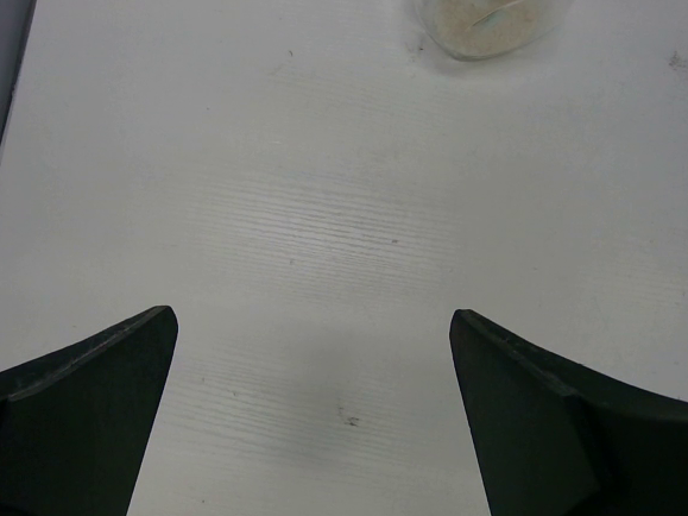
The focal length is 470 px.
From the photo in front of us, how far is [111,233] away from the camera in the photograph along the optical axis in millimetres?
327

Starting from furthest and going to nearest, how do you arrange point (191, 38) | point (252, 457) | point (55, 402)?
point (191, 38) > point (252, 457) > point (55, 402)

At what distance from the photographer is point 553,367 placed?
0.094 meters

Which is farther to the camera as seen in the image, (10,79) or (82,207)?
(10,79)

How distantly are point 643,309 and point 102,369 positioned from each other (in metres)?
0.356

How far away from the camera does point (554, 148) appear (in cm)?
34.2

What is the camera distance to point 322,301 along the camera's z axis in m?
0.327

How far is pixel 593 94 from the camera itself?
34.6cm

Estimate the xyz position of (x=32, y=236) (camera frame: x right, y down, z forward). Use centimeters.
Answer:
(-22.4, -1.6, 32.5)

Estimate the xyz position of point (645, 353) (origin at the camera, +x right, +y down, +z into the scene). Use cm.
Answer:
(21.5, 6.8, 33.2)

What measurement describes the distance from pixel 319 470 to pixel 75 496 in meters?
0.252

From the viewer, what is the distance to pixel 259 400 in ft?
1.053

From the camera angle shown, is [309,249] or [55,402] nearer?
[55,402]

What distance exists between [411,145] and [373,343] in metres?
0.144

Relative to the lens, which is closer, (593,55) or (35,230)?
(35,230)

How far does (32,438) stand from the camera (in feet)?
0.252

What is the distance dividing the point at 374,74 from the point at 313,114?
0.055m

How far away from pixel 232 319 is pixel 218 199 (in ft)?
0.283

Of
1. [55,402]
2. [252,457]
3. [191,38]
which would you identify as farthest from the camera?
[191,38]

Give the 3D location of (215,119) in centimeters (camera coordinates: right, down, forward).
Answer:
(-9.3, -10.0, 33.5)

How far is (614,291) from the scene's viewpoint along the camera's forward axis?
1.099ft

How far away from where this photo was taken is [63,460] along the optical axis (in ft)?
0.283

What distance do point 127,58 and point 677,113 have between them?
407 millimetres
